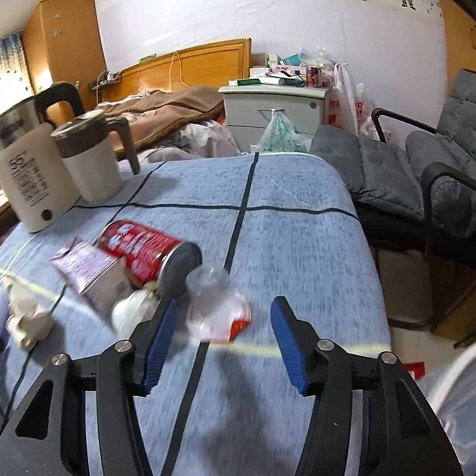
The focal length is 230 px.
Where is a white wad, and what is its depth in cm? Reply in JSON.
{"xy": [133, 311], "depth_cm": 13.1}
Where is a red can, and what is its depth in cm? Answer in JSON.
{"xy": [150, 252], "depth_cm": 15.4}
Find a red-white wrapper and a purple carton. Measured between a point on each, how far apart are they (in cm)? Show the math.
Red-white wrapper: pixel (218, 307), depth ≈ 16.7 cm
Purple carton: pixel (91, 271), depth ≈ 13.9 cm
Difference across the image ≈ 9.3 cm
Depth difference = 16.7 − 13.9 = 2.8 cm
Distance = √(difference across the image² + depth difference²) = √(9.3² + 2.8²) = 9.7 cm
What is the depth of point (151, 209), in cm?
27.4
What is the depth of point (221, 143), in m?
0.761
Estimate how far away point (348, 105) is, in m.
0.714
